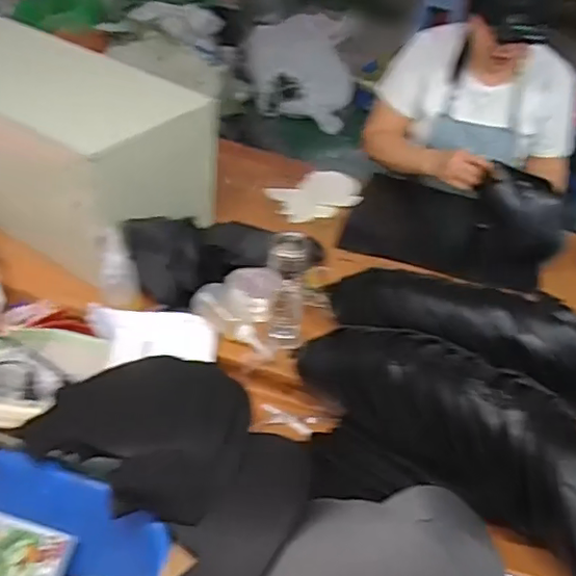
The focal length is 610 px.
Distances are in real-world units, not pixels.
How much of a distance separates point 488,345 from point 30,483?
66.9cm

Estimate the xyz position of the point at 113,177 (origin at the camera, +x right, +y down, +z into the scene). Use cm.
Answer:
(-27.2, -17.3, 94.6)

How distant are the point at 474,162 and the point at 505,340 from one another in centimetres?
50.3

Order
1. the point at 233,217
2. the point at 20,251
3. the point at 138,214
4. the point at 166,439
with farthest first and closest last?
the point at 233,217, the point at 20,251, the point at 138,214, the point at 166,439

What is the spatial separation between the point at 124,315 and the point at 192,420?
0.824 ft

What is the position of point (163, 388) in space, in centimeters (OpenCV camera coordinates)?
(-16.9, 13.7, 82.5)

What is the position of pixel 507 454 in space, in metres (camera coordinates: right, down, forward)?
(0.277, 0.210, 0.762)

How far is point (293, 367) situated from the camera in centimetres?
96.0

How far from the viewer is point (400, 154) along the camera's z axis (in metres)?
1.462

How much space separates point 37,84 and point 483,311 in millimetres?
1116

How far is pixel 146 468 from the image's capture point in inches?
28.98

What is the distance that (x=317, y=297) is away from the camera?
111.9 cm

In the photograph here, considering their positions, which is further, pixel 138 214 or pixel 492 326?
pixel 138 214

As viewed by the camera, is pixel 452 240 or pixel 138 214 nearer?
pixel 138 214

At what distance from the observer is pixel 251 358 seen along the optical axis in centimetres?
98.1

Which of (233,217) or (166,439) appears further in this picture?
(233,217)

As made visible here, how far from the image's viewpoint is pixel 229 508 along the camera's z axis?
68.0 centimetres

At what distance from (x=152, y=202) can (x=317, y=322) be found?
360 millimetres

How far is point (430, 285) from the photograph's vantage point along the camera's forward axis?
959mm

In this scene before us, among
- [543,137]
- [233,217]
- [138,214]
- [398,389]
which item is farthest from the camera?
[543,137]

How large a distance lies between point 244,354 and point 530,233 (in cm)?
63.7

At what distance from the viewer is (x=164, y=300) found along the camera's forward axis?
3.392 ft

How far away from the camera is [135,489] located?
2.330 ft
